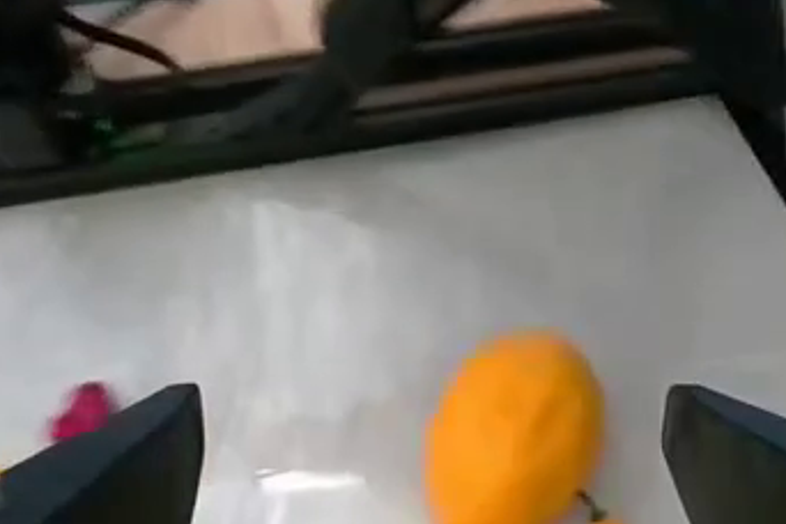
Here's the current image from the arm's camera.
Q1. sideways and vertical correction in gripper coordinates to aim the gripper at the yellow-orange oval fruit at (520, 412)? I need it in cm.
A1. Right: 3.7 cm and down: 5.8 cm.

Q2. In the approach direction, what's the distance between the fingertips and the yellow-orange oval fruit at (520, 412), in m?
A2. 0.113 m.

